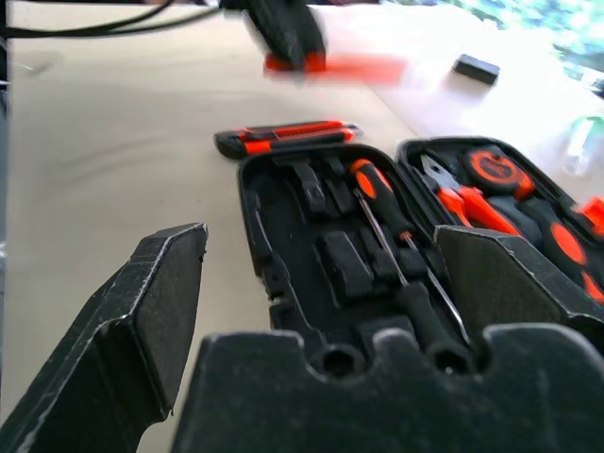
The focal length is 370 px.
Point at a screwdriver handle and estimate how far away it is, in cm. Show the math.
Position in the image: (374, 186)
Edge pixels: (370, 205), (393, 191)
Apparent span = sqrt((393 - 370)^2 + (205 - 191)^2) = 27 px
Real span ≈ 2.2 cm
Depth = focal length * real span / apparent span = 370 * 2.2 / 27 = 30.1 cm
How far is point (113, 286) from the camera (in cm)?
6.3
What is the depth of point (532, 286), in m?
0.063
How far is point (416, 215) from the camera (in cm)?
29.0
